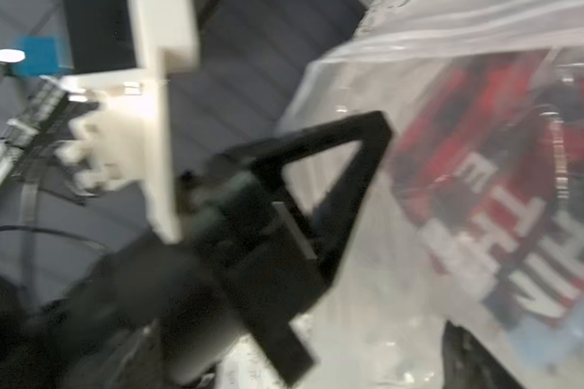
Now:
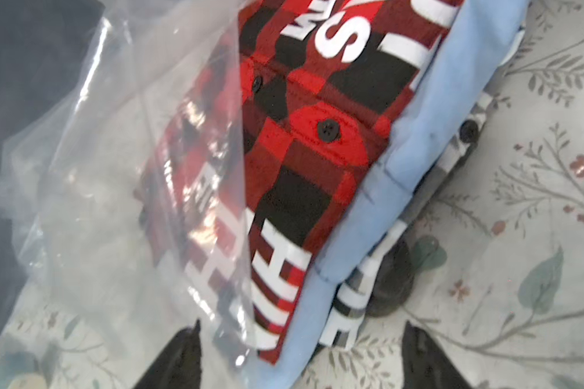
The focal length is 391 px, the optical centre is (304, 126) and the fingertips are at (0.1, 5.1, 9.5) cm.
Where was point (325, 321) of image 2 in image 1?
out of view
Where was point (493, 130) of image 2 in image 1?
out of view
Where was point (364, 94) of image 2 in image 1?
out of view
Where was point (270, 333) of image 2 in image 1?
[558, 304]
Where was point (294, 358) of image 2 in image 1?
[574, 331]
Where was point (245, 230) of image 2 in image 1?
[534, 215]
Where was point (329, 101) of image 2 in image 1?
out of view
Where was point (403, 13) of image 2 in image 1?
out of view
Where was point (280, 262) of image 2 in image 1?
[578, 246]
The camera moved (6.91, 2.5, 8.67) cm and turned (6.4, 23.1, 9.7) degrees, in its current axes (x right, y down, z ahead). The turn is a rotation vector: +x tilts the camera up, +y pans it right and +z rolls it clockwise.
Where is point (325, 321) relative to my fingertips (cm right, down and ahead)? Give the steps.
In image 1: out of view, so can't triangulate
Depth ≈ 21.0 cm
Right of the camera ≈ 1.1 cm
Down from the camera ≈ 9.8 cm
From the fingertips = (right, down, depth) - fingertips = (1.1, 9.8, 21.0) - (0.1, 5.1, 9.5) = (1.0, 4.7, 11.5) cm
Between the fingers? no
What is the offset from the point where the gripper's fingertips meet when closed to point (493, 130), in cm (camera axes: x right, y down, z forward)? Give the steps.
In image 1: out of view, so can't triangulate
Depth ≈ 23.4 cm
Right of the camera = (x - centre x) · depth / focal length = (493 - 304) · 23.4 / 391 = 11.3 cm
Down from the camera = (y - centre y) · depth / focal length = (130 - 126) · 23.4 / 391 = 0.2 cm
From the fingertips = (right, down, depth) - fingertips = (11.3, 0.2, 23.4) - (0.1, 5.1, 9.5) = (11.2, -4.9, 13.9) cm
Between the fingers? no
